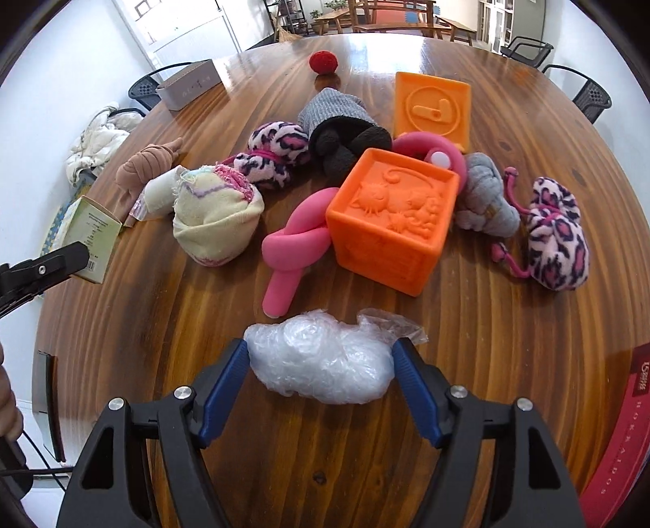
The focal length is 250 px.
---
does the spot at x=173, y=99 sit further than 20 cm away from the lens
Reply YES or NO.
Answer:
YES
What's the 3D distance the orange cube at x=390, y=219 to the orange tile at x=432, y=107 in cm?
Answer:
10.2 cm
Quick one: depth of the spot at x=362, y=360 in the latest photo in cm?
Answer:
10.3 cm
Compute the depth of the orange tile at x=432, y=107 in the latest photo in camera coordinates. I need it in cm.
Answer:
12.7 cm
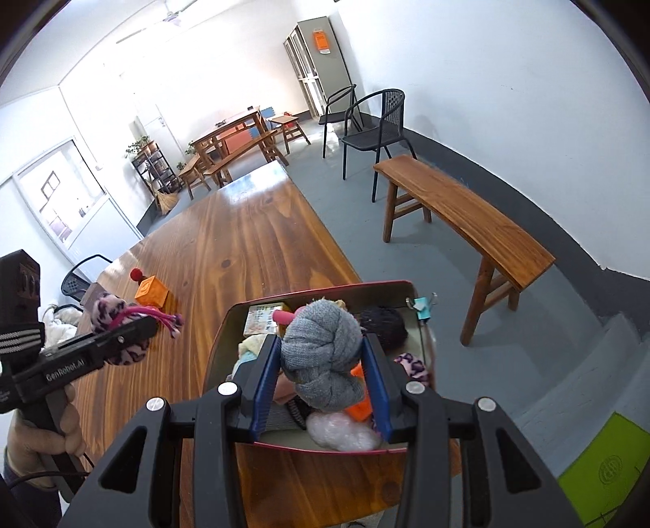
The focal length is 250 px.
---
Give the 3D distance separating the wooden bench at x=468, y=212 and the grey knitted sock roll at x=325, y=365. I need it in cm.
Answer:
93.4 cm
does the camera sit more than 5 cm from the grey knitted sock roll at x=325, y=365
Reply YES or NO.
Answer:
YES
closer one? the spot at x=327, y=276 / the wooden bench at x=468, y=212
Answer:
the spot at x=327, y=276
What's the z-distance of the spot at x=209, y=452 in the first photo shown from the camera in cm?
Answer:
12.2 cm
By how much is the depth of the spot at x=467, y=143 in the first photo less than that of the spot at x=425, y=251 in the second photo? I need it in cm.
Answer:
119.5 cm
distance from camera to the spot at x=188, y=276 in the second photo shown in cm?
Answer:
51.8 cm
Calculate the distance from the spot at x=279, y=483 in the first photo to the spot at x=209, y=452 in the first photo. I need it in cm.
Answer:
5.0 cm
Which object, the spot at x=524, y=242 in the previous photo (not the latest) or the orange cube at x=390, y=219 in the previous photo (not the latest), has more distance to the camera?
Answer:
the spot at x=524, y=242 in the previous photo (not the latest)
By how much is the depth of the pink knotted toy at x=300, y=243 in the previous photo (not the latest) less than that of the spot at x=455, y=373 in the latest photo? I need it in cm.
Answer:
74.7 cm
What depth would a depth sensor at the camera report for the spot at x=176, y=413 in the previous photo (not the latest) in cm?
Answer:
6.1 cm
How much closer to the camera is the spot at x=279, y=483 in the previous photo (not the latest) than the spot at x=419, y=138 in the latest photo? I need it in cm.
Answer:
176.5 cm
